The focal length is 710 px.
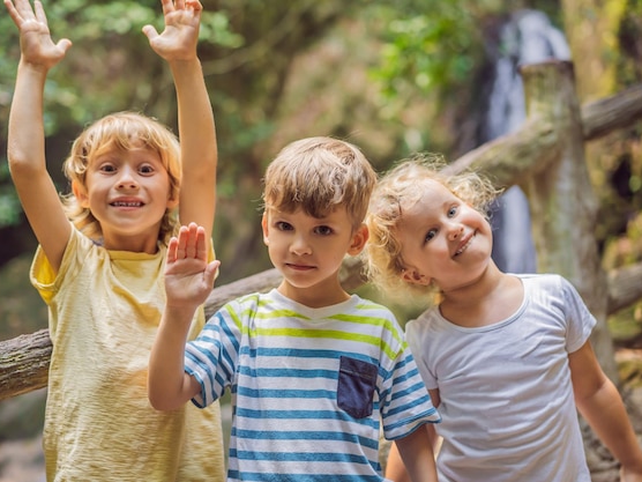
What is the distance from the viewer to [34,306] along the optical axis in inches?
200

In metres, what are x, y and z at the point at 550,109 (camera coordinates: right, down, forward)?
(0.96, -0.55, 3.00)

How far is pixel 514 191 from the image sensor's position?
18.3 feet

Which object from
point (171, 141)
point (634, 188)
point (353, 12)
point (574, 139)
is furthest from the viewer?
point (353, 12)

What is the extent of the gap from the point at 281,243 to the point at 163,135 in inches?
17.4

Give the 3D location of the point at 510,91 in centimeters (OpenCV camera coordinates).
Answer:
(162, -127, 611)

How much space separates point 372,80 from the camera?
5744mm

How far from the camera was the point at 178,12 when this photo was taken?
162 centimetres

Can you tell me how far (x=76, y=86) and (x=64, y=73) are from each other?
6.7 inches

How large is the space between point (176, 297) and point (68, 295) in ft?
1.25

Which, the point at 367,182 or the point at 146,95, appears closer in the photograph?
the point at 367,182

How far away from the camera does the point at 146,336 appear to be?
5.04 ft

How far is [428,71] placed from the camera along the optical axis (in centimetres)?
522

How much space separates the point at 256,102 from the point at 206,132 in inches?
196

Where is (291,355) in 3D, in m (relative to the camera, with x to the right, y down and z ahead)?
(-0.06, 0.23, 1.42)

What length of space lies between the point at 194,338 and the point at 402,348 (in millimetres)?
475

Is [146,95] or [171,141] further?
[146,95]

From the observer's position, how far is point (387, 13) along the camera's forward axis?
19.1ft

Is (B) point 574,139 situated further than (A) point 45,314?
No

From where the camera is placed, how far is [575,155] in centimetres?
306

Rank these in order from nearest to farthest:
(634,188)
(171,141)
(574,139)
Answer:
(171,141) < (574,139) < (634,188)

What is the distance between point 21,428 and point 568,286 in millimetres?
3670

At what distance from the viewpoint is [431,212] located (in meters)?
1.69
